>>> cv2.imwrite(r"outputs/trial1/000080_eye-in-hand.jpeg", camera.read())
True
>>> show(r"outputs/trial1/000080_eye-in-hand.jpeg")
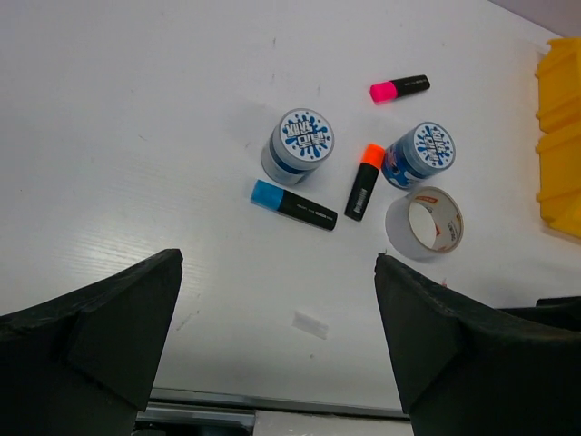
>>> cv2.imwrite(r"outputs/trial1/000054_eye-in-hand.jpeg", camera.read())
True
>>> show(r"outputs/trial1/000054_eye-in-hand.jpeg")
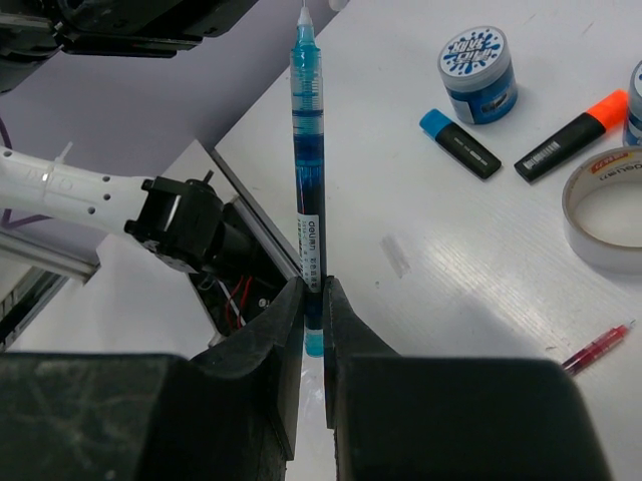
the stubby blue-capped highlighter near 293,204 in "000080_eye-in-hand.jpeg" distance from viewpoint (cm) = 40.8
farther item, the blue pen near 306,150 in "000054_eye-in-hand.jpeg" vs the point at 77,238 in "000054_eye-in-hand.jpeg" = point at 77,238 in "000054_eye-in-hand.jpeg"
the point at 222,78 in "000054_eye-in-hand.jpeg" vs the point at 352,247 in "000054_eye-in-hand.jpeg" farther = point at 222,78 in "000054_eye-in-hand.jpeg"
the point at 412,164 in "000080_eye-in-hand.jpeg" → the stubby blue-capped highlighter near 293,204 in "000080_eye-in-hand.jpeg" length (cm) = 15.3
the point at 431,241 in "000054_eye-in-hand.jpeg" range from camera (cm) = 38.5
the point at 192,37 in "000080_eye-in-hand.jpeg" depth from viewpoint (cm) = 43.5
